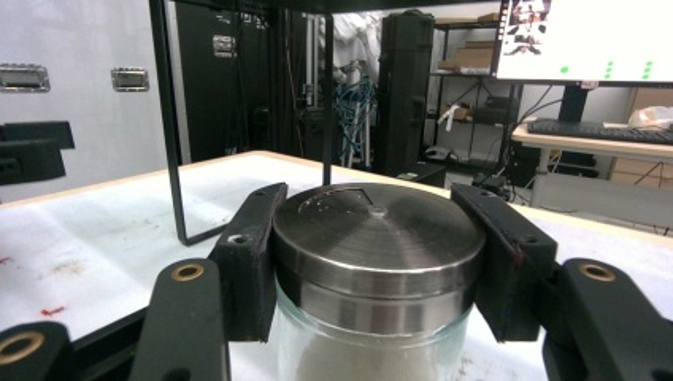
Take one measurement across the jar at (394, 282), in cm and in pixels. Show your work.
Real size ≈ 4.4 cm
Edges: (278, 282), (475, 282)
Size in pixels = 475 - 278 = 197 px
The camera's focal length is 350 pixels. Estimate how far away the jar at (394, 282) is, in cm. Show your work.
Distance from the camera = focal length · real size / size in pixels = 350 · 4.4 / 197 = 7.8 cm
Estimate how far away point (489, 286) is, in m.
0.081
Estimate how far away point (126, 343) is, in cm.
6.3
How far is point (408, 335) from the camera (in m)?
0.070
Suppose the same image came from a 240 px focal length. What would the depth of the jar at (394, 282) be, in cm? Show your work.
Distance from the camera = focal length · real size / size in pixels = 240 · 4.4 / 197 = 5.4 cm
